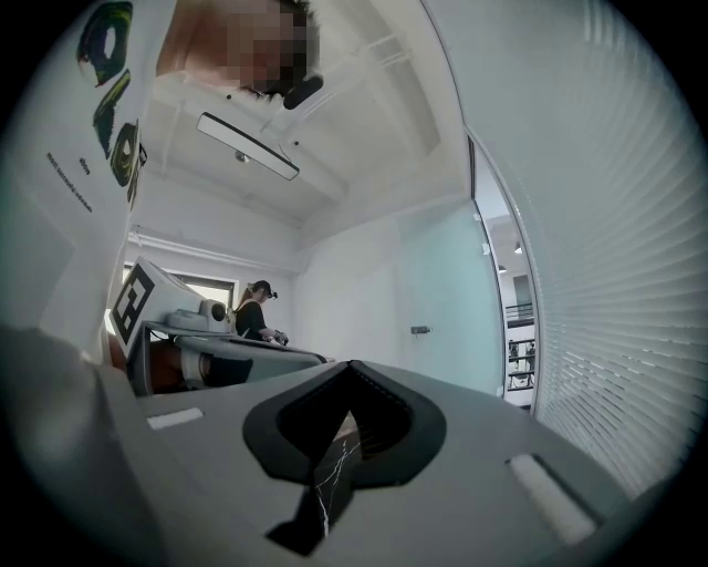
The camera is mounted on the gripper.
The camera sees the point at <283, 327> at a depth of 2.8 metres.
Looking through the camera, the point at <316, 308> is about 2.6 metres away.
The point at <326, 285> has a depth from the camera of 2.5 metres.
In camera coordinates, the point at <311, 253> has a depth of 2.9 metres.
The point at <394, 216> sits 2.1 metres from the camera.
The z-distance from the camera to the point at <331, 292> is 2.5 metres.
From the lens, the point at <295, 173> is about 1.7 metres away.
